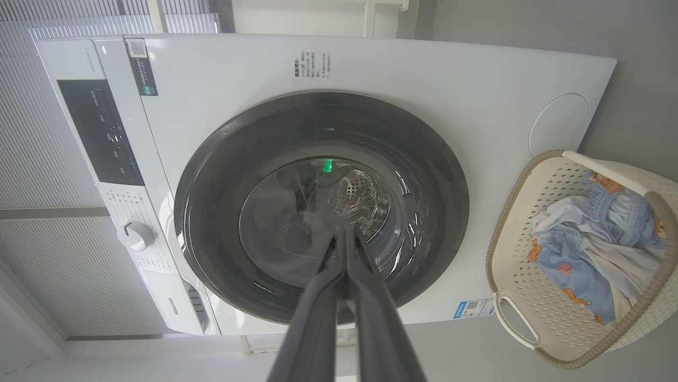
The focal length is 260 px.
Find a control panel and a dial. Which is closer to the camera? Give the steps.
Control panel: pixel (100, 133), depth ≈ 36.0 cm
Dial: pixel (136, 235), depth ≈ 43.3 cm
Comparison: 36.0 < 43.3
Closer to the camera: control panel
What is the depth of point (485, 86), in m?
0.369
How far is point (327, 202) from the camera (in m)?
0.490
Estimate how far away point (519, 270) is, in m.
0.511
